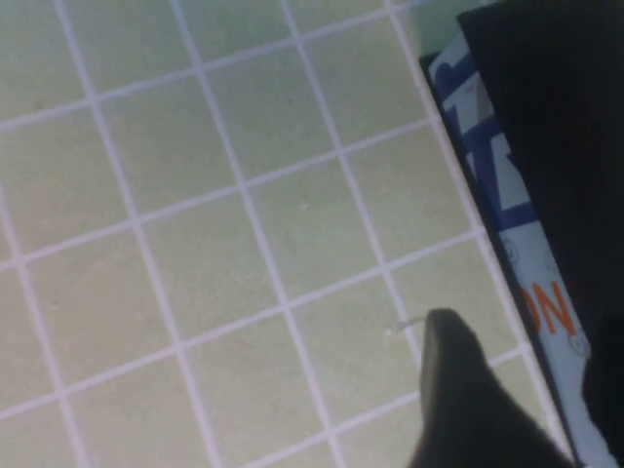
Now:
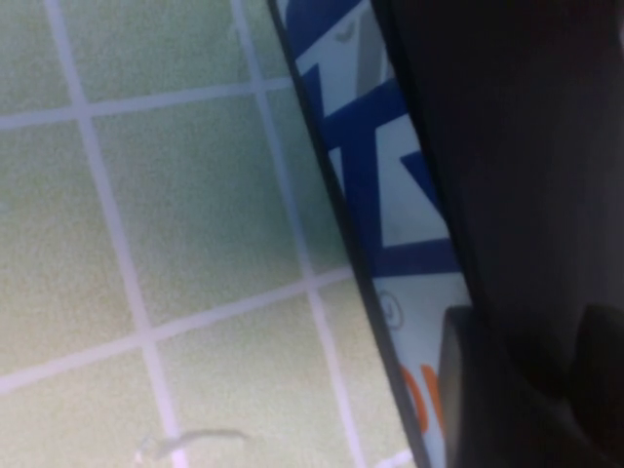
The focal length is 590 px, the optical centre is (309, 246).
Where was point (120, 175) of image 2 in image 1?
[361, 180]
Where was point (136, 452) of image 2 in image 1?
[387, 329]
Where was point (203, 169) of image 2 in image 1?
[405, 170]
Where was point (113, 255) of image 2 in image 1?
[363, 224]
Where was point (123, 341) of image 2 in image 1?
[373, 270]
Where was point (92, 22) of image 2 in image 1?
[339, 99]
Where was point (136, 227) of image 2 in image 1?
[373, 207]
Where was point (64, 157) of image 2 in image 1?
[333, 174]
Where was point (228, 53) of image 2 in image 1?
[413, 100]
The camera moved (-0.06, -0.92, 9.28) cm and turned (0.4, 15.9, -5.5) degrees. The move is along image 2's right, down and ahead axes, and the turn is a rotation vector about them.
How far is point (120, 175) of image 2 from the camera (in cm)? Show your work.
In image 1: (361, 180)
Lens distortion: small
Corrected for the turn = (361, 180) rotated by (-0.4, -15.9, 5.5) degrees = (202, 181)
Disparity in x = 202 - 120 = 82 px
Pixels from centre = 202 - 309 = -107 px
Depth = (focal length * move right - pixels from centre * move ahead) / disparity = (590 * (-0.06) - (-107) * 9.28) / 82 = (-35.4 - (-992.96)) / 82 = 957.56 / 82 = 11.7 cm
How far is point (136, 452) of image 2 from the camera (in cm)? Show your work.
In image 1: (387, 329)
Lens distortion: small
Corrected for the turn = (387, 329) rotated by (-0.4, -15.9, 5.5) degrees = (214, 333)
Disparity in y = 333 - 452 = -119 px
Pixels from centre = 333 - 246 = 87 px
Depth = (focal length * move down - pixels from centre * move ahead) / disparity = (590 * (-0.92) - 87 * 9.28) / (-119) = (-542.8 - 807.36) / (-119) = -1350.16 / (-119) = 11.3 cm
